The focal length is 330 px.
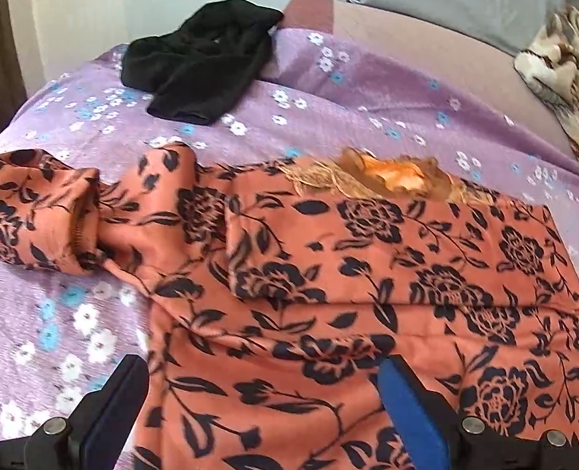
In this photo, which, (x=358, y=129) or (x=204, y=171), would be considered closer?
(x=204, y=171)

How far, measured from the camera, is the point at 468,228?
327mm

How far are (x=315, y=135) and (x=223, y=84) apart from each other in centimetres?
17.8

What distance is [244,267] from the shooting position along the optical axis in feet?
0.774

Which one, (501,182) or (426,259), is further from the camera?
(501,182)

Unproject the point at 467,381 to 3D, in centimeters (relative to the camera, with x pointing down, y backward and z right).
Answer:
(10.1, -19.3, 13.1)

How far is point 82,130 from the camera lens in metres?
0.416

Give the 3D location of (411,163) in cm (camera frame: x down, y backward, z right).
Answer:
(-9.4, -39.6, 15.8)

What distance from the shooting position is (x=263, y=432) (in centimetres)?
14.9

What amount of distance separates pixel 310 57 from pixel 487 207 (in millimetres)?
379

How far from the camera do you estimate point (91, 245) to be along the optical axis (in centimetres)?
21.7

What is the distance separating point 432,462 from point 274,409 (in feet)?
0.381

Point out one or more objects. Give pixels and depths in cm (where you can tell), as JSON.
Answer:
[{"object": "purple floral bedsheet", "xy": [314, 80], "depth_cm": 53.7}, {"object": "orange floral garment", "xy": [369, 330]}]

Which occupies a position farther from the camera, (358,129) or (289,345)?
(358,129)

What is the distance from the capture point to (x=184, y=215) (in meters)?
0.257

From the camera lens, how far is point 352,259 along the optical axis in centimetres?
26.1

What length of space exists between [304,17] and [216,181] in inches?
17.11

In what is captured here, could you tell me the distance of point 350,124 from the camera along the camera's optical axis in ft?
1.555
